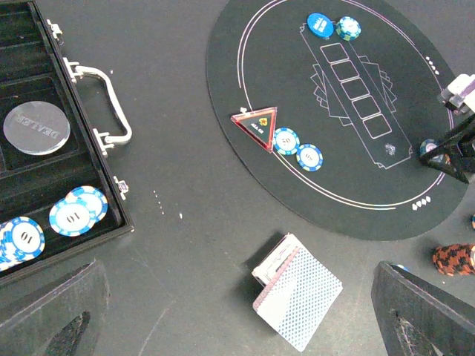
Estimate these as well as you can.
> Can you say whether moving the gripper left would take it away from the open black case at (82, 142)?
No.
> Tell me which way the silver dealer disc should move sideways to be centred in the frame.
Right.
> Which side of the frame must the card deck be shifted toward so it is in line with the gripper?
Left.
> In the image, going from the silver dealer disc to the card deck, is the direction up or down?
Down.
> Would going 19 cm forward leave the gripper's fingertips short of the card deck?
No.
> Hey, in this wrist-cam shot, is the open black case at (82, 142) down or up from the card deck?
Up.
